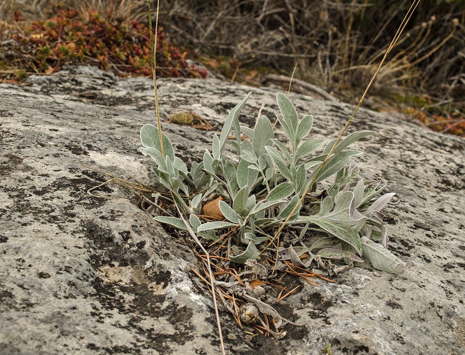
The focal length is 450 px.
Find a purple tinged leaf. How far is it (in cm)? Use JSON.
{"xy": [380, 203], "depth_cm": 45.2}
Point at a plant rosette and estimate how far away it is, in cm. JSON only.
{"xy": [279, 194], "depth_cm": 46.4}
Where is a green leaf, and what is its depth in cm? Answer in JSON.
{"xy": [229, 123], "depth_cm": 47.8}
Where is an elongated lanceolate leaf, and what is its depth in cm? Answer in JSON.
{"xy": [337, 230], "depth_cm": 43.6}
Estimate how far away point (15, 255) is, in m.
0.362
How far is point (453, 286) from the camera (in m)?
0.441
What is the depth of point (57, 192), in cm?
43.9
